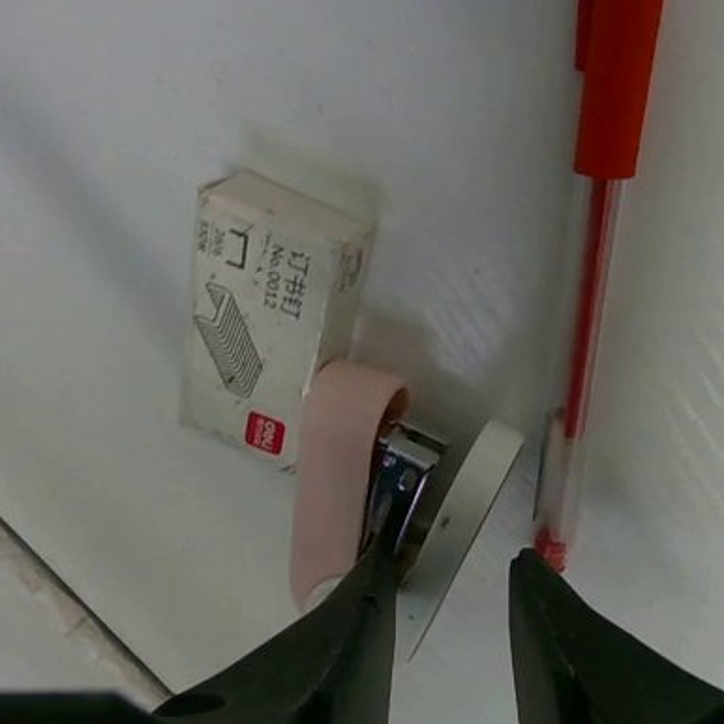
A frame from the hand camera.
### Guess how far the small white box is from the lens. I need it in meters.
0.137

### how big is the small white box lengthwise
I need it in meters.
0.054

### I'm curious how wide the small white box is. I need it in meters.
0.032

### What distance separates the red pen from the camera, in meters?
0.110

